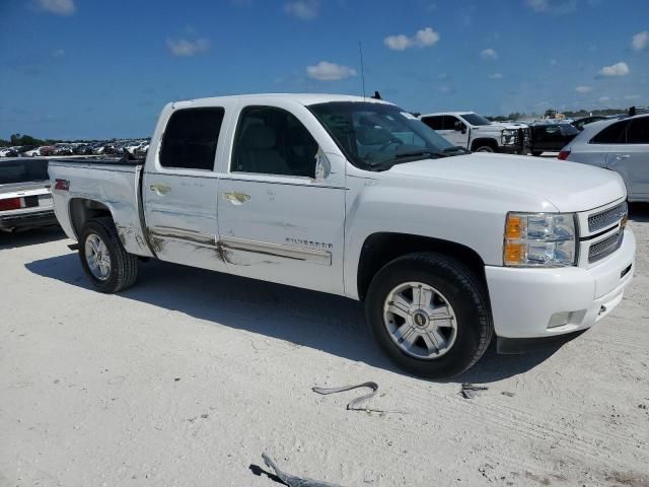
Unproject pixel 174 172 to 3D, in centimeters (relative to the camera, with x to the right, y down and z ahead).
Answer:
(-129, -61, 501)

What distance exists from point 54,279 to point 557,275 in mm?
5694

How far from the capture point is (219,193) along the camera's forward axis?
4.65 metres

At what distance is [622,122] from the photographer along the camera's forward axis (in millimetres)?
8992

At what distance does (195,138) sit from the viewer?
16.3ft

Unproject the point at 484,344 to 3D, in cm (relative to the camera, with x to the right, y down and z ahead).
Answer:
(98, 62, 355)

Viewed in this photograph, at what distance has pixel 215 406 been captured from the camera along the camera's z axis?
3592 mm

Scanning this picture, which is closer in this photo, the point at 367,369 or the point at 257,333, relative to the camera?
the point at 367,369

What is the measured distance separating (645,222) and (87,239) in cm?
761

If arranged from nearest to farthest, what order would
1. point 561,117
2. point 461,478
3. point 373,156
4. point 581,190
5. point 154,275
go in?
point 461,478, point 581,190, point 373,156, point 154,275, point 561,117

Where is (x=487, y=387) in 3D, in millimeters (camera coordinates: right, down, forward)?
(1044, 920, 3717)

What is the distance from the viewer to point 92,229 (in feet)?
19.7

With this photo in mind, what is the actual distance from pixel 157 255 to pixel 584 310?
368 centimetres

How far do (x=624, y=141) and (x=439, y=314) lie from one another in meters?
6.85

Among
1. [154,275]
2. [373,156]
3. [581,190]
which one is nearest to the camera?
[581,190]

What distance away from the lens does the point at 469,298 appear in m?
3.48

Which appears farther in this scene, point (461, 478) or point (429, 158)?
point (429, 158)

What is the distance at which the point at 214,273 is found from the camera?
6586mm

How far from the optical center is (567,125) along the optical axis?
23.4 m

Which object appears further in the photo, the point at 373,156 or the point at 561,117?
the point at 561,117

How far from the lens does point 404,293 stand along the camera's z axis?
3.83 m

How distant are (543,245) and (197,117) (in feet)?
10.2

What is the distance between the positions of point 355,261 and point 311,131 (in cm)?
100
